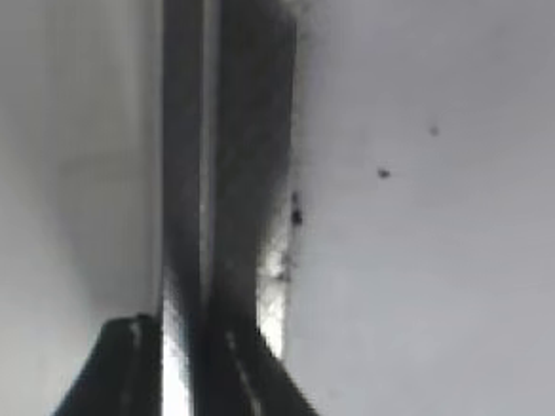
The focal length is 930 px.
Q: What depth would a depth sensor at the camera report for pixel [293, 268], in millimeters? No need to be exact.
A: 117 mm.
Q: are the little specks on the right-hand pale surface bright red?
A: no, they're dark
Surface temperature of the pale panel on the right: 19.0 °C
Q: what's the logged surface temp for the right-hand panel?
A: 19.0 °C
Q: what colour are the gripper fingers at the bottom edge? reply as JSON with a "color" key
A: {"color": "black"}
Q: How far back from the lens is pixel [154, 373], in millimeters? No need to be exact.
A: About 102 mm from the camera.
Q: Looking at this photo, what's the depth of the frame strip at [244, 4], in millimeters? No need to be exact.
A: Maybe 102 mm.
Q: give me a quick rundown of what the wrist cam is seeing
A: It's a blurry close-up of pale grey surfaces with dark strips running vertically between them. There are a few small dark specks on the right-hand side and bright reflections low down. The tips of the gripper show at the bottom edge.
